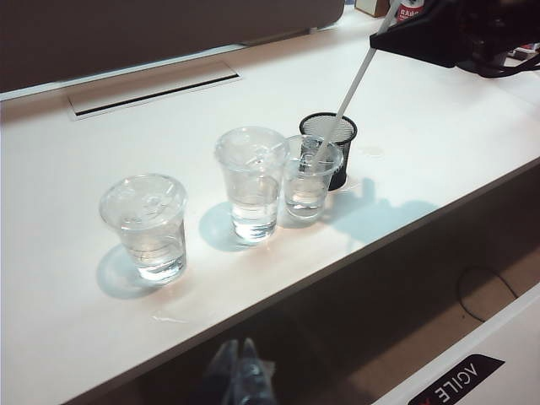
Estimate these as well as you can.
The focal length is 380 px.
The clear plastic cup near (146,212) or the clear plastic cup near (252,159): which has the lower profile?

clear plastic cup near (146,212)

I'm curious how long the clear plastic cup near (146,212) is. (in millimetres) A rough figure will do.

139

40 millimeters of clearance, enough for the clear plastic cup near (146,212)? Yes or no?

No

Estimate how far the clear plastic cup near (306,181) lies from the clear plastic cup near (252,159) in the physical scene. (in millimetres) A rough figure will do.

94

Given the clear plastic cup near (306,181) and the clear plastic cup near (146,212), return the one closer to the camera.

clear plastic cup near (146,212)

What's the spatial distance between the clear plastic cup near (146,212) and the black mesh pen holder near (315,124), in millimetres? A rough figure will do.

320

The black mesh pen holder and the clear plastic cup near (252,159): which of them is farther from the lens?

black mesh pen holder

